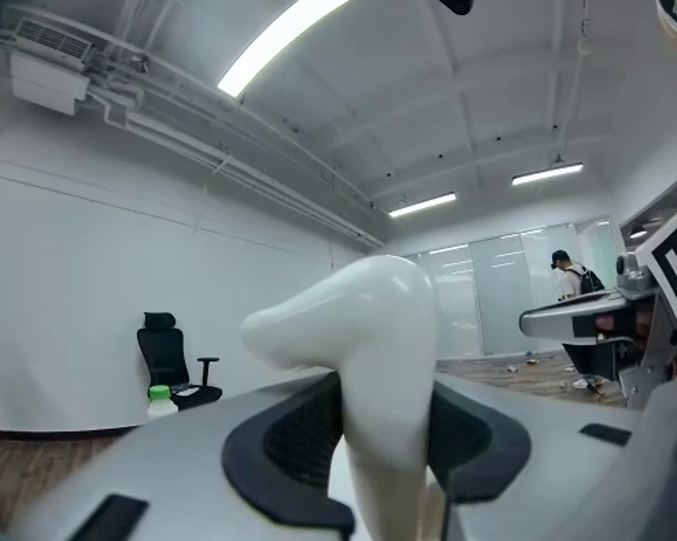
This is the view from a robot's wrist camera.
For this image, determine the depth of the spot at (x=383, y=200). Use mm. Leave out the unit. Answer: 4469
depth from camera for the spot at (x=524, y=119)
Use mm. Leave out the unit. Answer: 2046
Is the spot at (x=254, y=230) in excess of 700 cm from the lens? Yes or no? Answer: no
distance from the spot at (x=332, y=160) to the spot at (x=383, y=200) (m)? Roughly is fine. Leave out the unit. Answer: 1.55
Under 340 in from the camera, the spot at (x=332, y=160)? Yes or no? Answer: yes
